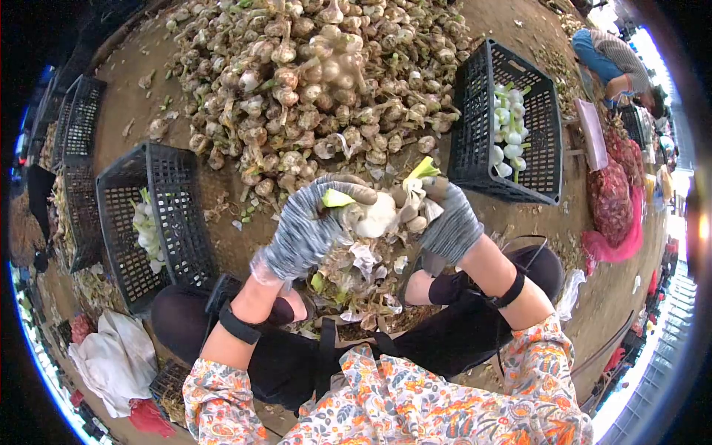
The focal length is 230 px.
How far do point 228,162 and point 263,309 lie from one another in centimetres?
53.6

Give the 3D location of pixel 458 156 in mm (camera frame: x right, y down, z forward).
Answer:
(309, -209, 609)

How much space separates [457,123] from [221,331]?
774 mm

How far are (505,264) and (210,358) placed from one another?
406mm

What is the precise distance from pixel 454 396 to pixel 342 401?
142 millimetres

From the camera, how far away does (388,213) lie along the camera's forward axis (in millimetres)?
245

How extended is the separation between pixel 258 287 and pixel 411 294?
0.457m

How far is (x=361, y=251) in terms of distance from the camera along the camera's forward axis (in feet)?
1.935

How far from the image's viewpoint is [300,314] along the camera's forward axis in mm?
552

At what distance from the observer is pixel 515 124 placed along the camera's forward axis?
546 millimetres

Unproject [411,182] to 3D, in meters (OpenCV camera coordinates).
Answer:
(0.063, -0.048, 0.247)

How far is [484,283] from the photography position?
263 mm

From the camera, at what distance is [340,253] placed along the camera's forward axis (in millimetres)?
588

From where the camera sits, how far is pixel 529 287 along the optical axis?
247 mm

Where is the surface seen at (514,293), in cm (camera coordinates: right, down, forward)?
(21.9, 9.3, 24.7)

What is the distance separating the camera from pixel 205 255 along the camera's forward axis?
22.41 inches

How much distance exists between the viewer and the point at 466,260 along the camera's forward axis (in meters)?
0.270
